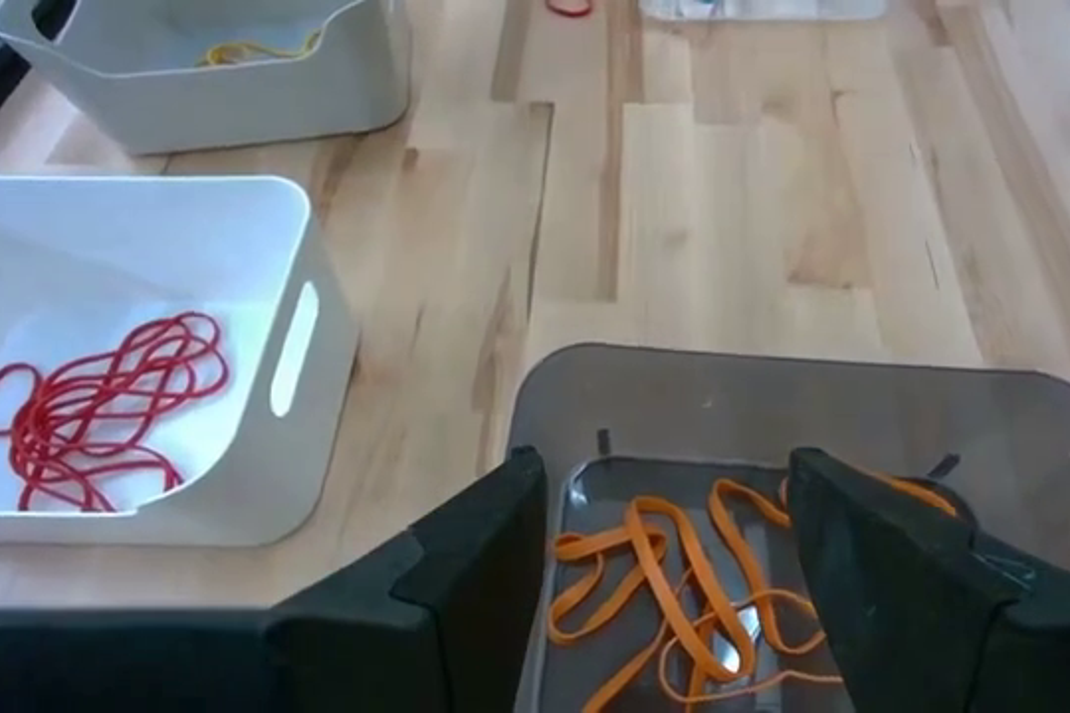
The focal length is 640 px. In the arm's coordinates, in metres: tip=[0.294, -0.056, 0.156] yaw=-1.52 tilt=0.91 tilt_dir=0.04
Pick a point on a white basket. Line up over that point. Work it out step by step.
White basket: pixel (167, 105)
Spot straight below the gripper: (638, 636)
Offset right in the image ≈ -0.258 m
Offset up in the image ≈ 0.269 m
Image right, in the arm's axes = (cos(yaw), sin(yaw)) = (cos(-1.52), sin(-1.52)) = (0.051, -0.999)
Image up, in the arm's axes = (-sin(yaw), cos(yaw)) = (0.999, 0.051)
Move = offset right × image right + offset up × image up = -0.258 × (0.051, -0.999) + 0.269 × (0.999, 0.051) = (0.256, 0.271) m
Target = tip + move = (0.294, -0.056) + (0.256, 0.271) = (0.550, 0.215) m
Distance to move = √(0.256² + 0.271²) = 0.373 m
Already lined up (within 0.02 m)? 0.373 ≥ 0.02, so no
